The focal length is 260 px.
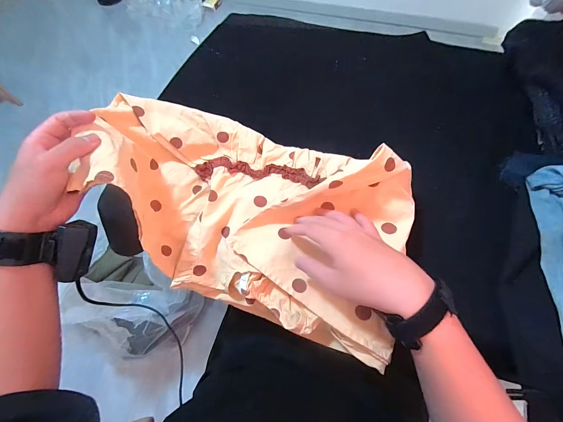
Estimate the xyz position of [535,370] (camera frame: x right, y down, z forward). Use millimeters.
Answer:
(300, 188, 308)

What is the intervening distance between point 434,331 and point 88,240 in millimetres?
378

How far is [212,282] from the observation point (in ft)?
1.321

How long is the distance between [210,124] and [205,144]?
0.111 feet

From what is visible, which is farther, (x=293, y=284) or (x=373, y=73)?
(x=373, y=73)

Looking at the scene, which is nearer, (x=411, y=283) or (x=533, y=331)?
(x=411, y=283)

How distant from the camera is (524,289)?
338 millimetres

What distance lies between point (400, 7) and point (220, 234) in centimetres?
200.9

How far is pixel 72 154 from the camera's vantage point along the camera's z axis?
30.4 cm

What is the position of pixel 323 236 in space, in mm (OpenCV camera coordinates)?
(47, 28, 289)

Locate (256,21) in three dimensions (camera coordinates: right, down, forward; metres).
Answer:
(-0.064, -0.476, 0.651)

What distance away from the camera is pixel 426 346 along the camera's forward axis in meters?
0.231

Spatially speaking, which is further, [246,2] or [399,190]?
[246,2]

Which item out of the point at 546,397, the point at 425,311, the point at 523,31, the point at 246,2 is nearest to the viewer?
the point at 425,311

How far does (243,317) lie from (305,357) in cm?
12.7

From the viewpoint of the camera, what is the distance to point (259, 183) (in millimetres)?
406

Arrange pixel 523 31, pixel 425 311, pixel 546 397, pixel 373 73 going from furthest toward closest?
pixel 373 73, pixel 523 31, pixel 546 397, pixel 425 311

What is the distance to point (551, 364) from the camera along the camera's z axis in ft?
0.969

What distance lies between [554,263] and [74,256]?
576 millimetres

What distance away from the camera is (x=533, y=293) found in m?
0.328

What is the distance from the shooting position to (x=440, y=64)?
1.947 ft

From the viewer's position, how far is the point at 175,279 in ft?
1.277

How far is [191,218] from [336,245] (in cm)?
24.6
